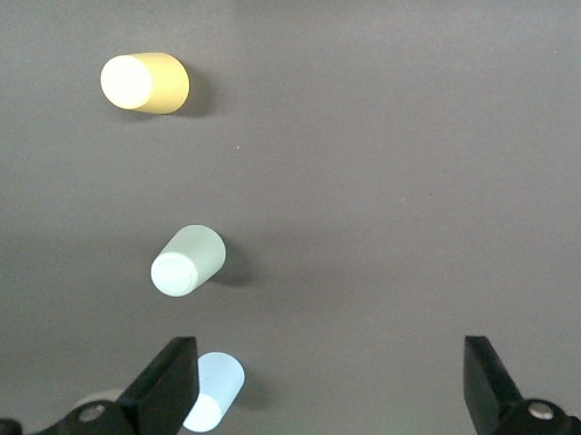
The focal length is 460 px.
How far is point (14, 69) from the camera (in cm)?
56.4
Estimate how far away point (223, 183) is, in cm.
59.5
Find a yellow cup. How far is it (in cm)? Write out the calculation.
Position in the image: (149, 82)
Endpoints: (101, 83), (188, 83)
Span in the image = 188 - 101 = 87 px
True span ~ 10.0 cm
Distance from the camera = focal length * true span / span in the image = 460 * 10.0 / 87 = 52.9 cm
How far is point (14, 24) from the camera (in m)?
0.551
